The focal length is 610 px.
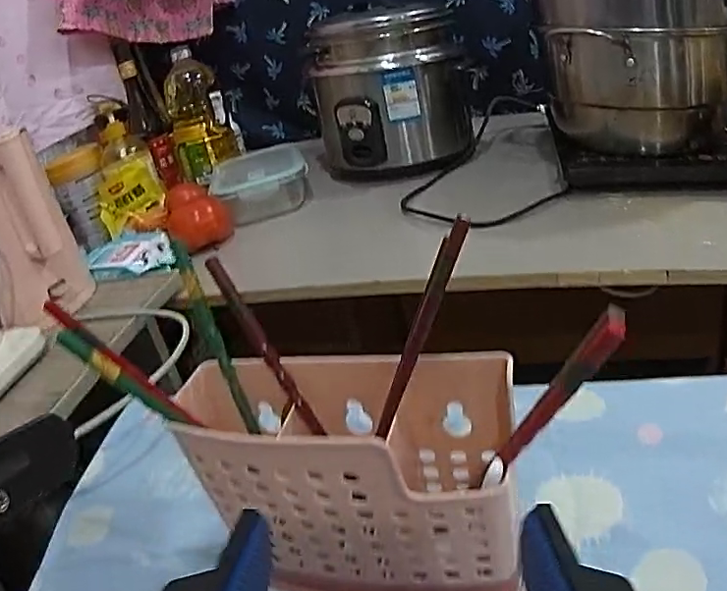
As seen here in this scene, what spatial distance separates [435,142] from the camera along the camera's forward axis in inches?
35.67

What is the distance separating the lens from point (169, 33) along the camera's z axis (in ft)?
3.58

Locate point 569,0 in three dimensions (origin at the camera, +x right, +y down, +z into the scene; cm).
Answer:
(24.9, -37.9, 67.2)

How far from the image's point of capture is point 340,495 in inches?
11.70

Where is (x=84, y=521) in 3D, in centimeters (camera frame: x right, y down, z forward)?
(-24.8, 19.1, 46.9)

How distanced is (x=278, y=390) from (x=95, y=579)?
0.23 m

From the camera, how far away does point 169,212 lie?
3.053 feet

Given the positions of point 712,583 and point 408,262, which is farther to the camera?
point 408,262

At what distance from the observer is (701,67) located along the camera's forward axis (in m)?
0.65

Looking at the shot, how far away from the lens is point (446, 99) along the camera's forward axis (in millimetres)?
888

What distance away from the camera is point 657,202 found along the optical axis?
27.75 inches

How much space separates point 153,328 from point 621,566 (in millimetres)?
629

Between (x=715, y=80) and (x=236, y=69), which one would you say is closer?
(x=715, y=80)

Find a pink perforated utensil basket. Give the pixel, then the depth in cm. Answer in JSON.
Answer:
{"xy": [383, 501], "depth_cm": 29.1}

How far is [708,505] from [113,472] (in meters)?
0.50

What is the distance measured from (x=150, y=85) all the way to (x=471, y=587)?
1023 mm

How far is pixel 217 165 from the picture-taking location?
1.03 metres

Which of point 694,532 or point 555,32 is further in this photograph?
point 555,32
